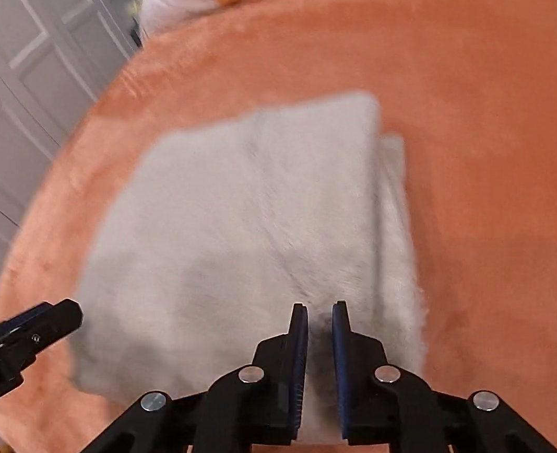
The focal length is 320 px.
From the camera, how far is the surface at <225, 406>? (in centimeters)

6.5 cm

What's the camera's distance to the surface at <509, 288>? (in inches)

6.3 in

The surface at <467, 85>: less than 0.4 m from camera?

yes

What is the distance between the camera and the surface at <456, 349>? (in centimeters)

15.6 cm

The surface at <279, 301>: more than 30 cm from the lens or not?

no

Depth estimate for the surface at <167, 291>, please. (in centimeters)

16.8 cm

